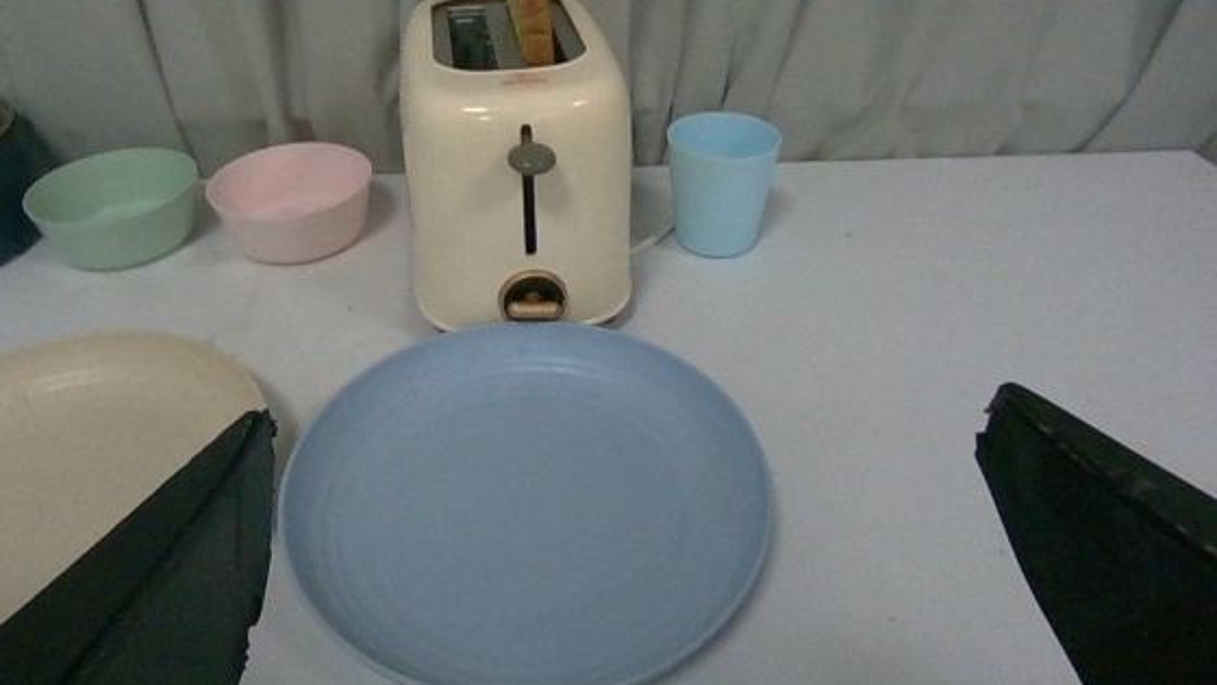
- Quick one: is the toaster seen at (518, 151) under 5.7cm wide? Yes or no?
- No
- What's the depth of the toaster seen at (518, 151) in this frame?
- 44.1cm
